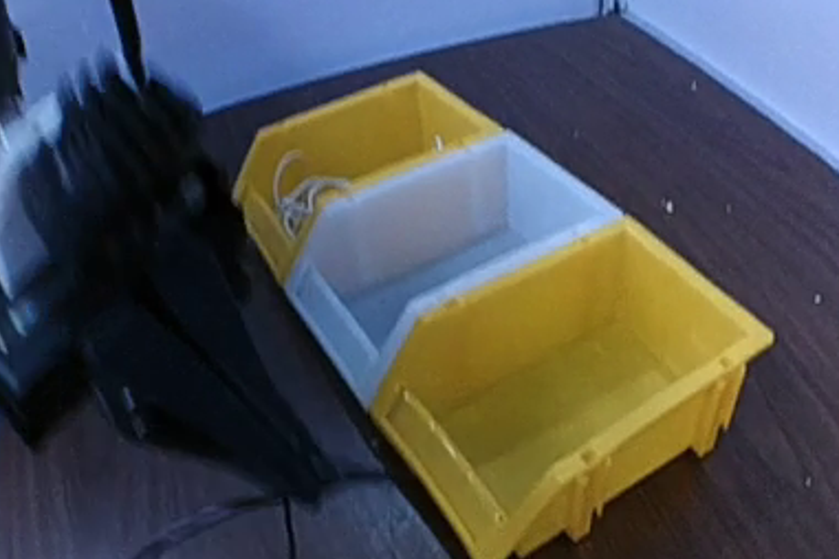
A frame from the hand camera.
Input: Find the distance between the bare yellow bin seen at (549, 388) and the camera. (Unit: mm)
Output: Around 440mm.
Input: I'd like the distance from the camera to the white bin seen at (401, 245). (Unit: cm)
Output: Looks like 49.7cm.
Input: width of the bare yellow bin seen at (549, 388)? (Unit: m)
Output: Approximately 0.127m.
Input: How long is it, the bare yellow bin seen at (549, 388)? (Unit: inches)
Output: Maybe 7.1in.
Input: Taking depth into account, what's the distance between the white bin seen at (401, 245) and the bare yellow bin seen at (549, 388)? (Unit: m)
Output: Estimated: 0.143m.
